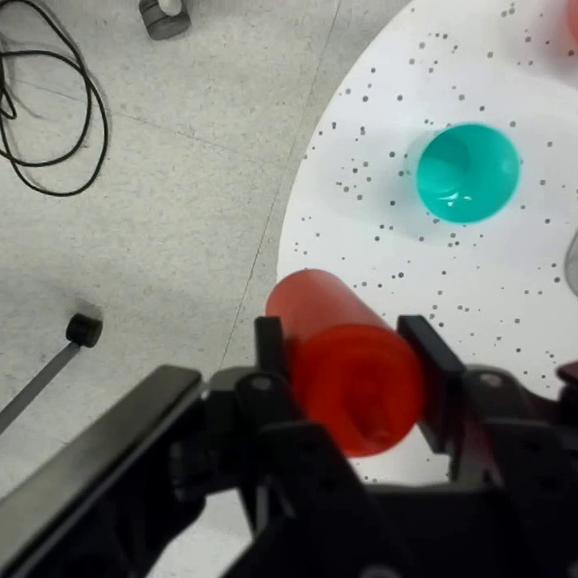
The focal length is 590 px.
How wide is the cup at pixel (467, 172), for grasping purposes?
About 0.048 m.
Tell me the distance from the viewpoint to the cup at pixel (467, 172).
About 0.293 m.
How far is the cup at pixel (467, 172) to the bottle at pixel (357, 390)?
About 0.189 m.
